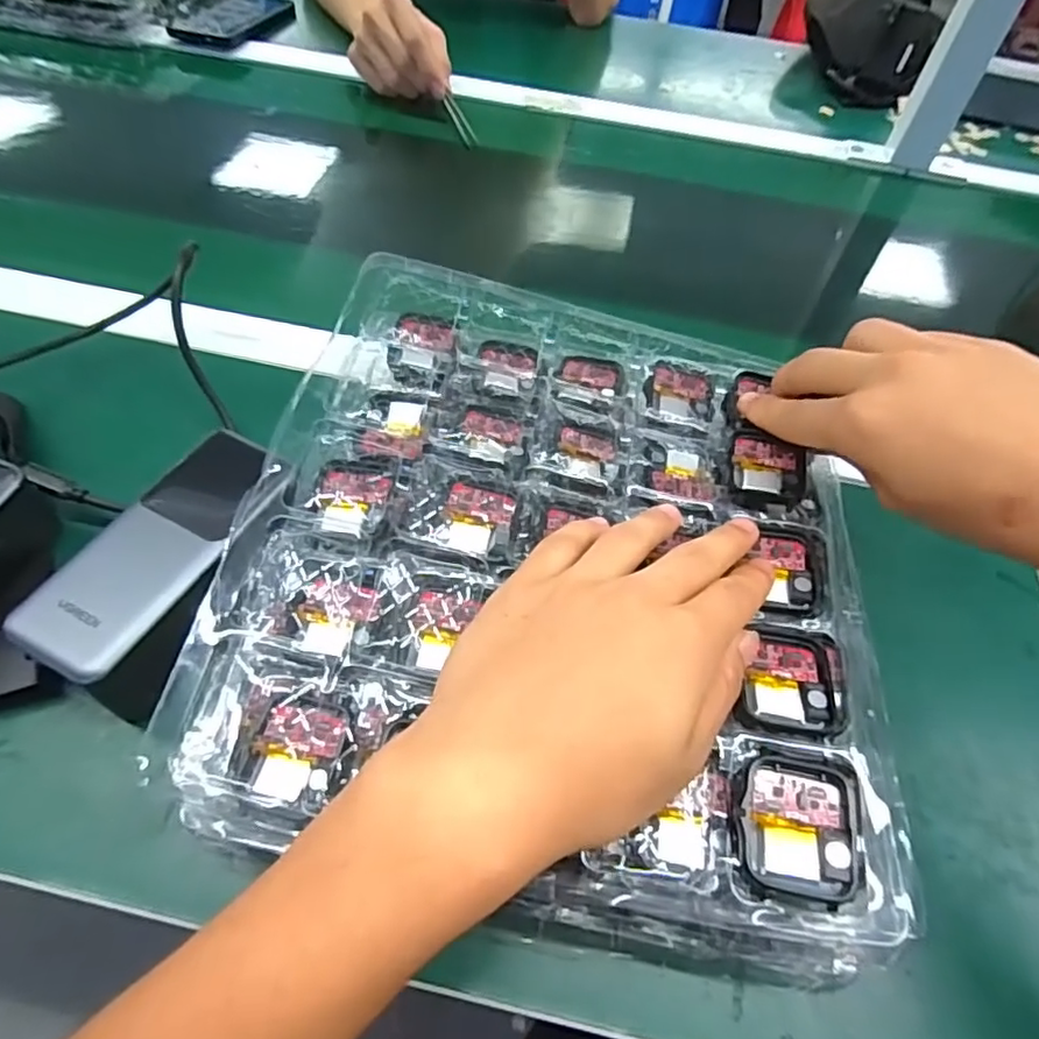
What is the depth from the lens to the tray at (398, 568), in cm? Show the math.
Opposite edges: (155, 707), (921, 921)
Real span across the line of sight ~ 36.6 cm
Span in pixels = sqrt((921 - 155)**2 + (921 - 707)**2) = 795 px
Focal length ~ 660 px
Depth = focal length * real span / span in pixels = 660 * 36.6 / 795 = 30.4 cm
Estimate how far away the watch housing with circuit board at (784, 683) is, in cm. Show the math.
Opposite edges: (789, 630), (789, 733)
Real span across the line of sight ~ 4.1 cm
Span in pixels = 733 - 630 = 103 px
Depth = focal length * real span / span in pixels = 660 * 4.1 / 103 = 26.3 cm
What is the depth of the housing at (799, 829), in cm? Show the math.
Opposite edges: (789, 751), (789, 895)
Real span across the line of sight ~ 5.0 cm
Span in pixels = 895 - 751 = 144 px
Depth = focal length * real span / span in pixels = 660 * 5.0 / 144 = 22.9 cm
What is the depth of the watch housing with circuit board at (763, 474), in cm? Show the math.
Opposite edges: (756, 430), (756, 509)
Real span across the line of sight ~ 3.9 cm
Span in pixels = 509 - 430 = 79 px
Depth = focal length * real span / span in pixels = 660 * 3.9 / 79 = 32.6 cm
